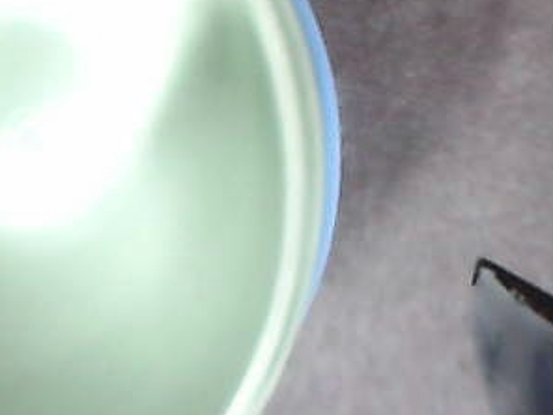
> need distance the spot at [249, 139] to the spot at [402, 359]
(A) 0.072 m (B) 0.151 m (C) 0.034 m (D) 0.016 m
A
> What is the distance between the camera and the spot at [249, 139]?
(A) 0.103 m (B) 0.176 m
B
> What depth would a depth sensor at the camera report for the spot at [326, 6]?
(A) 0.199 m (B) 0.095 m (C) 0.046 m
A
